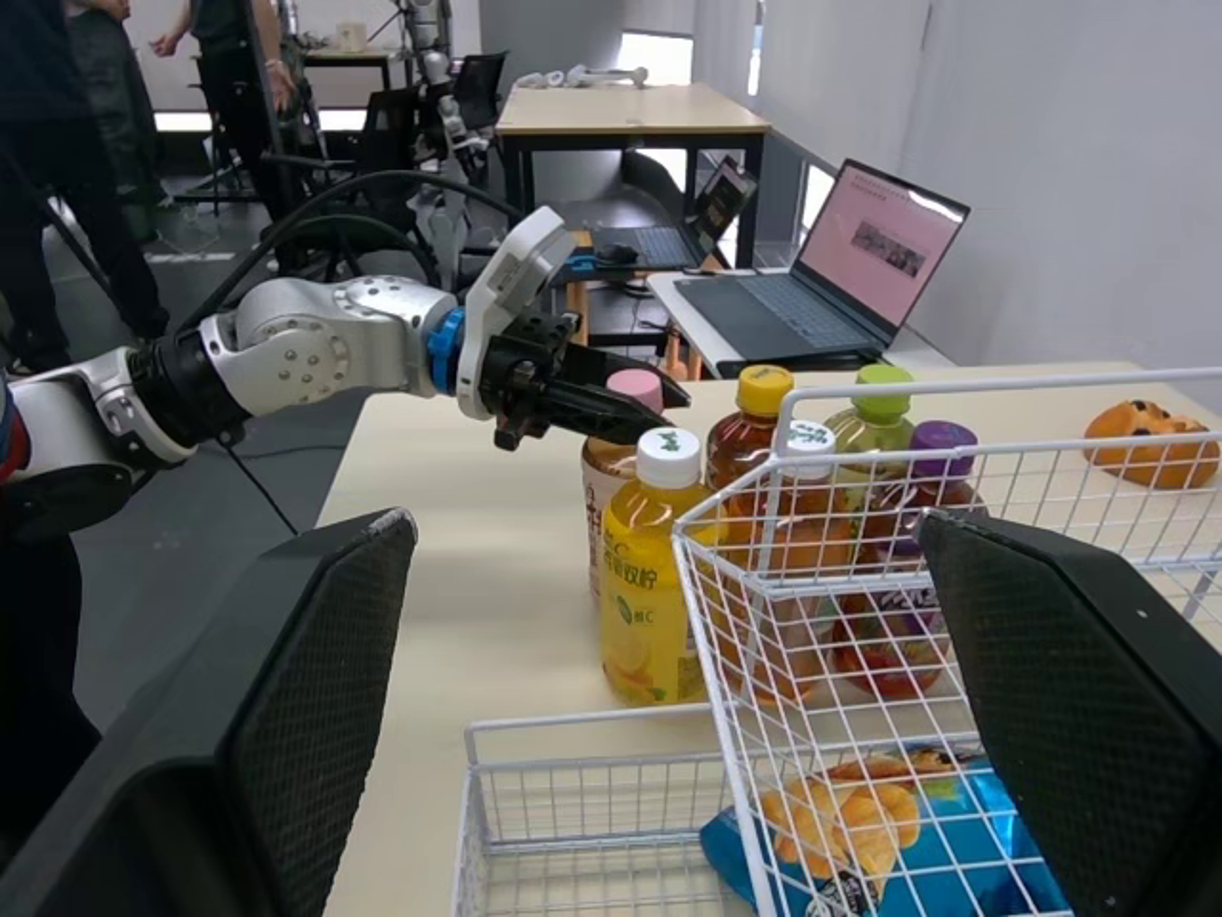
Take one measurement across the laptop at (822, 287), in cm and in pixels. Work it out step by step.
True span ≈ 35.7 cm
Edge pixels: (737, 349), (945, 199)
Apparent span = √((945 − 737)² + (349 − 199)²) = 256 px
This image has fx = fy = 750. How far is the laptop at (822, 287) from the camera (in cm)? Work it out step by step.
Distance from the camera = focal length × true span / apparent span = 750 × 35.7 / 256 = 104.6 cm
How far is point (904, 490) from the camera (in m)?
0.333
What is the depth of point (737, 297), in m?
1.204
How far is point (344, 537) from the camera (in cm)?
8.2
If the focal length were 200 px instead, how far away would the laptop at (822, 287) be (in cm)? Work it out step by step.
Distance from the camera = focal length × true span / apparent span = 200 × 35.7 / 256 = 27.9 cm
